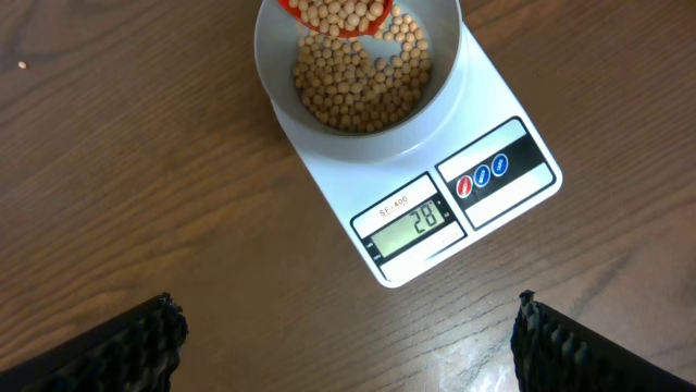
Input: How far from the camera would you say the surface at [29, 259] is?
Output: ~322 millimetres
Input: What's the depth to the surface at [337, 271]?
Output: ~281 millimetres
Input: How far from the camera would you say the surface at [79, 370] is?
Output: ~63 millimetres
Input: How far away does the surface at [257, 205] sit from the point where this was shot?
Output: ~292 millimetres
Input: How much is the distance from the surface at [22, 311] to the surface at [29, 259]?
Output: ~48 millimetres
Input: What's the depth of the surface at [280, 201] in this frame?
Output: ~290 millimetres
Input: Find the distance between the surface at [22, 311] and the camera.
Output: ~321 millimetres
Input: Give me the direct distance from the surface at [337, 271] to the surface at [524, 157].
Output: ~162 millimetres
